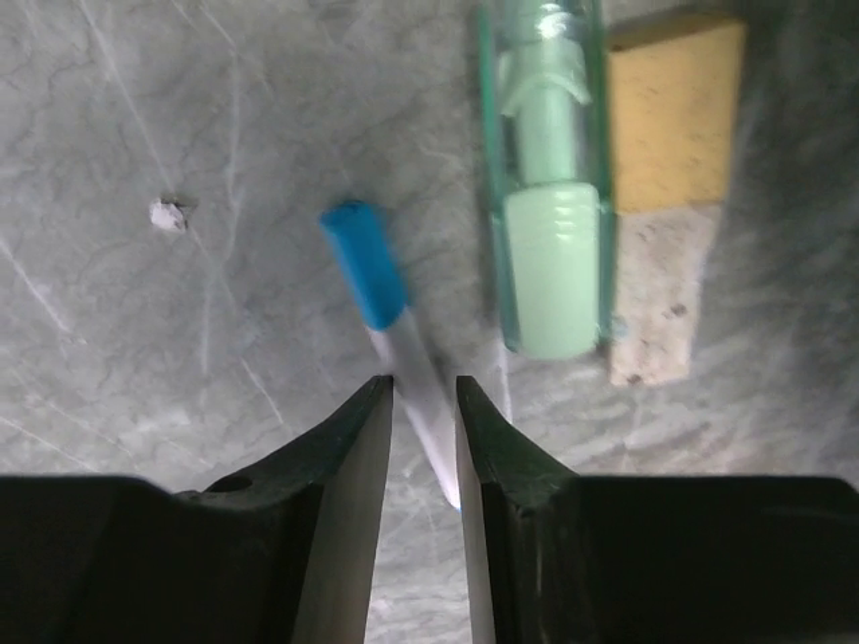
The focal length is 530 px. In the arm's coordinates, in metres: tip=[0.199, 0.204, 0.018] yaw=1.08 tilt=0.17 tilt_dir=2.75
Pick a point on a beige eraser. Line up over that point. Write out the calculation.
Beige eraser: pixel (675, 66)
Spot straight below the gripper: (421, 373)
Error right in the image ≈ 0.046 m
Error up in the image ≈ 0.086 m
Image right, in the arm's axes = (cos(yaw), sin(yaw)) = (cos(1.08), sin(1.08)) = (0.471, 0.882)
Image up, in the arm's axes = (-sin(yaw), cos(yaw)) = (-0.882, 0.471)
Move = error right × image right + error up × image up = 0.046 × (0.471, 0.882) + 0.086 × (-0.882, 0.471) = (-0.054, 0.081) m
New position = tip + move = (0.199, 0.204) + (-0.054, 0.081) = (0.145, 0.285) m
Length of the move = √((-0.054)² + 0.081²) = 0.097 m
Lined up already (within 0.02 m)? 0.097 ≥ 0.02, so no
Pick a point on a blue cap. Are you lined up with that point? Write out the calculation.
Blue cap: pixel (353, 228)
Spot straight below the gripper: (421, 373)
Error right in the image ≈ -0.014 m
Error up in the image ≈ 0.049 m
Image right, in the arm's axes = (cos(yaw), sin(yaw)) = (cos(1.08), sin(1.08)) = (0.471, 0.882)
Image up, in the arm's axes = (-sin(yaw), cos(yaw)) = (-0.882, 0.471)
Move = error right × image right + error up × image up = -0.014 × (0.471, 0.882) + 0.049 × (-0.882, 0.471) = (-0.050, 0.011) m
New position = tip + move = (0.199, 0.204) + (-0.050, 0.011) = (0.149, 0.215) m
Length of the move = √((-0.050)² + 0.011²) = 0.051 m
Lined up (within 0.02 m)? 0.051 ≥ 0.02, so no
